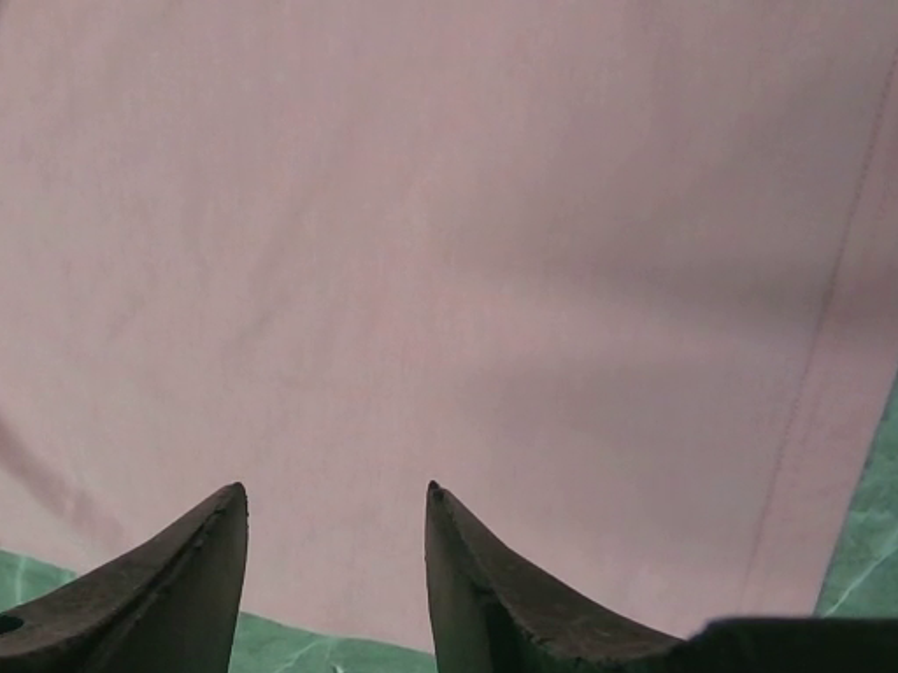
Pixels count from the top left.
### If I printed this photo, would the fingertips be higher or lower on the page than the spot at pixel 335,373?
lower

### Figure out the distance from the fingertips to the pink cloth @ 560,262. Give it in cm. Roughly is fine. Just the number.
11

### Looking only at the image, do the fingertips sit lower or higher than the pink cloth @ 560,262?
lower

